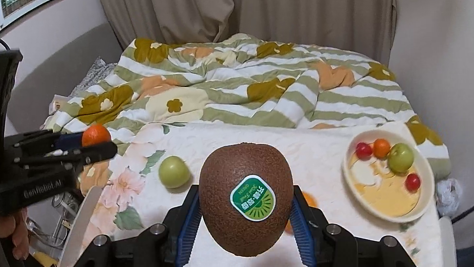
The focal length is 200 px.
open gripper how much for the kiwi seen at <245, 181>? I'd estimate 47 mm.
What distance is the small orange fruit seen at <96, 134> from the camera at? Looks like 159 mm.
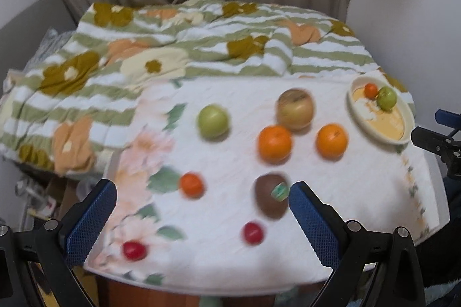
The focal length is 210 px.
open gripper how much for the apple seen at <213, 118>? I'd estimate 52 mm.
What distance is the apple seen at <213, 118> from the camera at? Looks like 323 mm.
